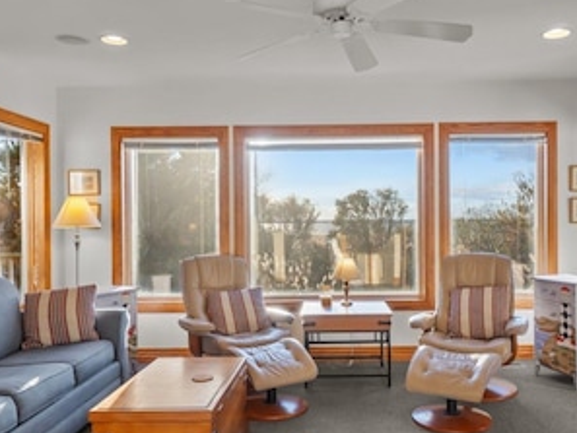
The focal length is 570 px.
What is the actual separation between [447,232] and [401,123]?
1100 millimetres

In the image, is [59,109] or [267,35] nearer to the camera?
[267,35]

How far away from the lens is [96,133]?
5.48 m

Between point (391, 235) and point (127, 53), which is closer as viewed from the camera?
point (127, 53)

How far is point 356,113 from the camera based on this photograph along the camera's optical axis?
5310 mm

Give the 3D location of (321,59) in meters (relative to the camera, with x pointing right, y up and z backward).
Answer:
(0.27, 1.23, -4.49)

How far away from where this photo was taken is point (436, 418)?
3538mm

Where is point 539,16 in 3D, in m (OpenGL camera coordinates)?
(1.58, 1.25, -3.54)

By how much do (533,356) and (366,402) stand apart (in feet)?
6.58

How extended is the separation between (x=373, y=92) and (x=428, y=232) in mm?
1394

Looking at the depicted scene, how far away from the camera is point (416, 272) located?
5347mm

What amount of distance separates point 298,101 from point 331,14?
2390 millimetres

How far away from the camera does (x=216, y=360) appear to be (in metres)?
3.53

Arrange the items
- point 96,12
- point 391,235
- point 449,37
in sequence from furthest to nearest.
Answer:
point 391,235 > point 96,12 > point 449,37

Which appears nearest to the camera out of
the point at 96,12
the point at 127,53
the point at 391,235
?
the point at 96,12

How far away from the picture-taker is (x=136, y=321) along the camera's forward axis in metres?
5.18

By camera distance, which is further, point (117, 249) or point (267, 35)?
point (117, 249)

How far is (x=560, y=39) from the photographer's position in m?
3.99

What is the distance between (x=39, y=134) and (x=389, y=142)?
313 centimetres

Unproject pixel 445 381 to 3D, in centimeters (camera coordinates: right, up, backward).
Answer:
(94, -98, -331)

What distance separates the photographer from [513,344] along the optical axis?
394cm

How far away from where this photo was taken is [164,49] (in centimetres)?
431

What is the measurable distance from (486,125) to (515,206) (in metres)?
0.82
